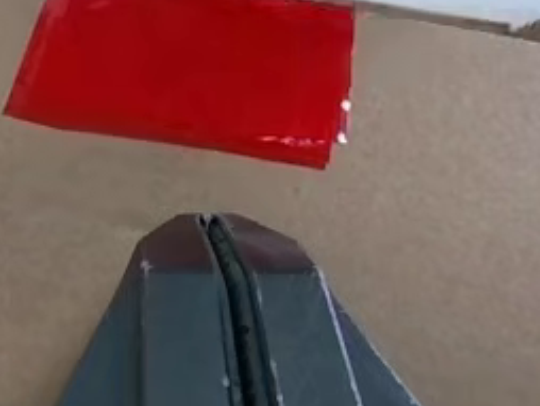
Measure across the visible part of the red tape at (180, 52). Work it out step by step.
True span ≈ 4.9 cm
Edges: (34, 30), (349, 78)
Span in pixels = √((349 - 34)² + (78 - 30)²) = 319 px
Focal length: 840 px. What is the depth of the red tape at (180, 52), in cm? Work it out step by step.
Distance from the camera = focal length × true span / span in pixels = 840 × 4.9 / 319 = 12.9 cm
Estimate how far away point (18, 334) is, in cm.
10.0
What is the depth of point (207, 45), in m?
0.131
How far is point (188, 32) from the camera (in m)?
0.132
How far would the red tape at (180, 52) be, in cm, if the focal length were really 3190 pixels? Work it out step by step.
Distance from the camera = focal length × true span / span in pixels = 3190 × 4.9 / 319 = 49.0 cm
